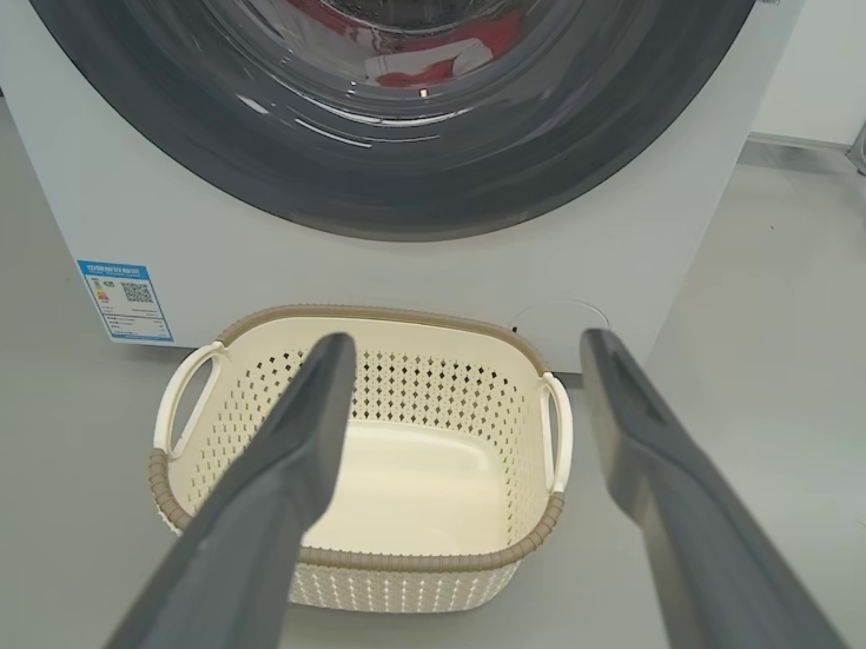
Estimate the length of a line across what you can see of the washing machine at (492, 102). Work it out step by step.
True size: about 56.3 cm
Endpoints: (8, 102), (758, 102)
Apparent size = 758 - 8 = 750 px
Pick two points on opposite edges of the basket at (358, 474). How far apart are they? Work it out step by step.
True size: about 23.9 cm
Endpoints: (343, 609), (377, 308)
Apparent size = sqrt((377 - 343)^2 + (609 - 308)^2) = 303 px
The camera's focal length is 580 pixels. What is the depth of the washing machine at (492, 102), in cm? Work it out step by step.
Depth = focal length * true size / apparent size = 580 * 56.3 / 750 = 43.5 cm
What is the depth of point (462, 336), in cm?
50.7
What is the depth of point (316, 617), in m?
0.44
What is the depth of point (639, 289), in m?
0.55
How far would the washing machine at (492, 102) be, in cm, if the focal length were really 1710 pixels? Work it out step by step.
Depth = focal length * true size / apparent size = 1710 * 56.3 / 750 = 128.4 cm
